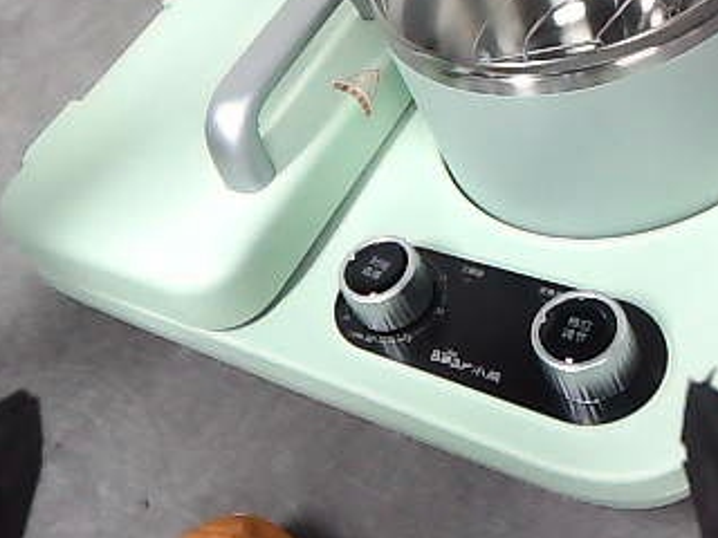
Is the gripper to the left of the side handle seen at (232, 126) in the image? -> No.
What's the along-axis gap between the gripper tips and the side handle seen at (232, 126)? No need to be exact. Spell it out. -> Twenty-nine centimetres.
